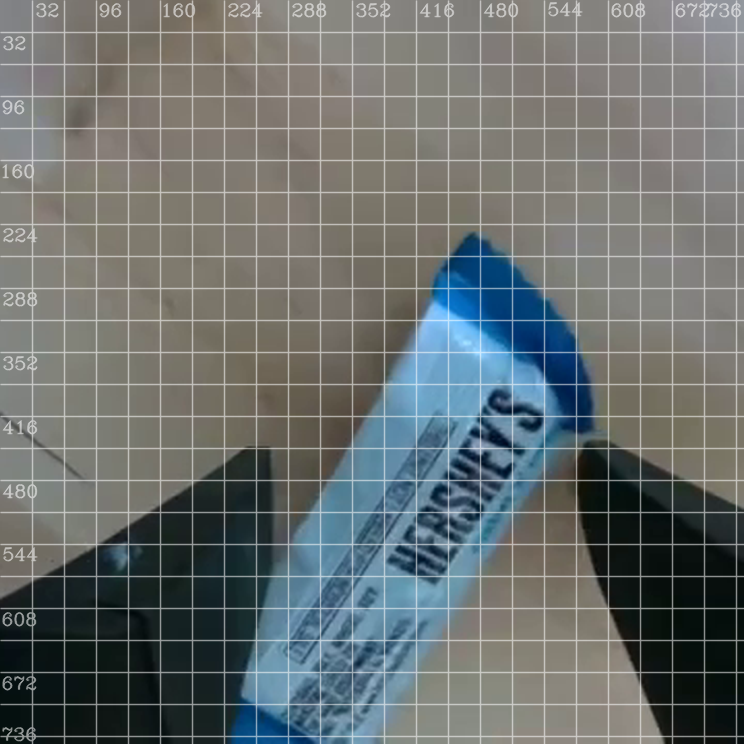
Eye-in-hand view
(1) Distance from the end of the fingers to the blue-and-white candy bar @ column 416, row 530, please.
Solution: 0.011m
